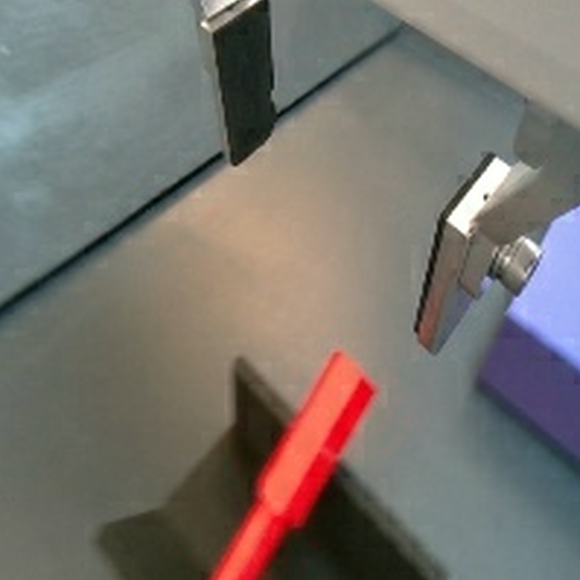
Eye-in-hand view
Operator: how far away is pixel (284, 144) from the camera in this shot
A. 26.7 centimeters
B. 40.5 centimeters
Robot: B
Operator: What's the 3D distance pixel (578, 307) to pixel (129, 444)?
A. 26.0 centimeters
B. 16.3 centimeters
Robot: A
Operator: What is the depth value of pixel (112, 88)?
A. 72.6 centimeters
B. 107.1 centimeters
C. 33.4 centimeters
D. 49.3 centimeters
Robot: C
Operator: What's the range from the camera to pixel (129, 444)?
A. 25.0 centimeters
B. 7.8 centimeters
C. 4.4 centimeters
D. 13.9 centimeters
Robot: A
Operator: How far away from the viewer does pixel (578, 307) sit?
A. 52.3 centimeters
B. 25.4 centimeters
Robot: B
